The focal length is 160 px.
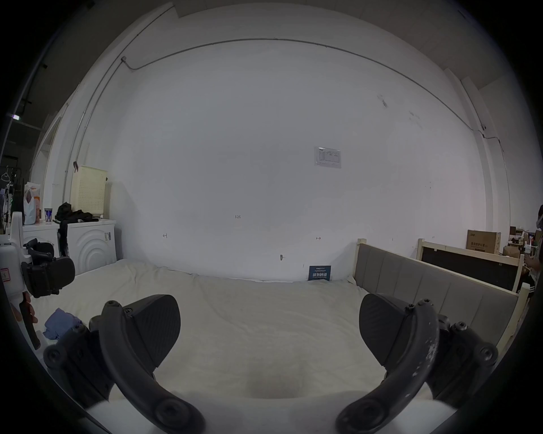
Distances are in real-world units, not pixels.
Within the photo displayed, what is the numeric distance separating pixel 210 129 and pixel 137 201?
3.136ft

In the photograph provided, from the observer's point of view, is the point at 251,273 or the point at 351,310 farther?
the point at 251,273

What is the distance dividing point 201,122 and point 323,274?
1.643 metres

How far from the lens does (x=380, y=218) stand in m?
1.186

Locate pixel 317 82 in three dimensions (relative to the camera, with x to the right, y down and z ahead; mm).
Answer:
(449, -1310, 1159)

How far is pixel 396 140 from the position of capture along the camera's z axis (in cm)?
117.7

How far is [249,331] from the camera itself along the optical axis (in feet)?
1.787

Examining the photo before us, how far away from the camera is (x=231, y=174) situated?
117.2 cm

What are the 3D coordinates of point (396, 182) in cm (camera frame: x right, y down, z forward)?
(116.4, -32.5, 118.3)

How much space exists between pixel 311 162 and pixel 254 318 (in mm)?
1110

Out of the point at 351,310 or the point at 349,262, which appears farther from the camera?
the point at 349,262

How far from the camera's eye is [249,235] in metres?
1.178

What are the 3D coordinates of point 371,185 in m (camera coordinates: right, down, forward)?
(0.850, -0.270, 1.183)

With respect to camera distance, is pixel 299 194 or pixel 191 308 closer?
pixel 191 308

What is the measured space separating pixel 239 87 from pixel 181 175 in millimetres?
969

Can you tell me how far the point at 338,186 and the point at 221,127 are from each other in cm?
107.3

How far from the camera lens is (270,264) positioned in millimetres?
1180

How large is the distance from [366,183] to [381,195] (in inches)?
7.05

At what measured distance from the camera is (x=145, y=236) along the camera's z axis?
3.842 feet

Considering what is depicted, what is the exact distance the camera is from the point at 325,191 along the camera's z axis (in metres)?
1.182

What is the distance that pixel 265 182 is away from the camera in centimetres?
117.6
